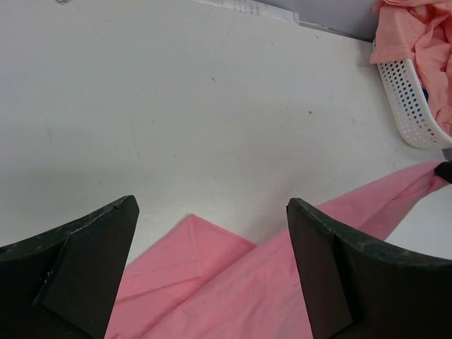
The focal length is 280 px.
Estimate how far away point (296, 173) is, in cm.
49.7
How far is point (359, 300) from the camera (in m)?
0.07
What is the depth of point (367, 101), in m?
0.63
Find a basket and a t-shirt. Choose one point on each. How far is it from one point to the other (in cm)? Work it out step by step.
Basket: pixel (406, 99), depth ≈ 59.1 cm
T-shirt: pixel (247, 282), depth ≈ 39.3 cm
Offset in the image plane ≈ 48.0 cm
Depth offset = 59.1 - 39.3 = 19.8 cm
Total distance = √(offset in the image plane² + depth offset²) = √(48.0² + 19.8²) = 51.9 cm
